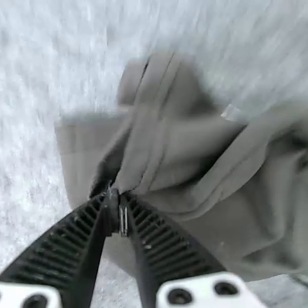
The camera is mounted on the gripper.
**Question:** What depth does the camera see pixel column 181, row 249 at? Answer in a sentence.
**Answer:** I'd say 9.3 centimeters.

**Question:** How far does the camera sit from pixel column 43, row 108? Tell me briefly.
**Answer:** Roughly 20.1 centimeters.

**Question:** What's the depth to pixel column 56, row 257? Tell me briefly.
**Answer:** Roughly 8.7 centimeters.

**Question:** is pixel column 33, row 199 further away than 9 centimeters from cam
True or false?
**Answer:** true

